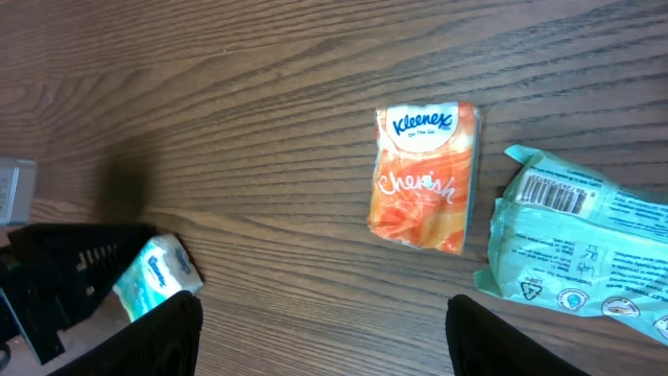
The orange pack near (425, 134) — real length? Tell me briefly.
Lengthwise, the orange pack near (425, 134) comes in at around 7cm.
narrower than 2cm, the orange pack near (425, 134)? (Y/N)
N
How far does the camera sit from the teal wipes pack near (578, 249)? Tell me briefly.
The depth of the teal wipes pack near (578, 249) is 15cm.
